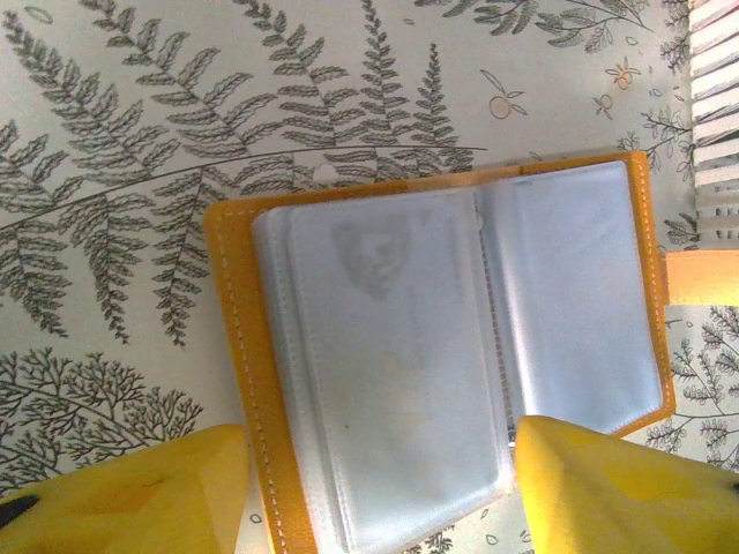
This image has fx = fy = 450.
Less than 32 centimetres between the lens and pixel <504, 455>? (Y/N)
Y.

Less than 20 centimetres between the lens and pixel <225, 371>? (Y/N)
Y.

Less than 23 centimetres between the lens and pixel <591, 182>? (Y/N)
Y.

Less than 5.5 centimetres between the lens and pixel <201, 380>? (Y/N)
N.

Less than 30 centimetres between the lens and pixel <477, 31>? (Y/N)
Y.

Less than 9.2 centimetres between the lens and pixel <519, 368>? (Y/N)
N.

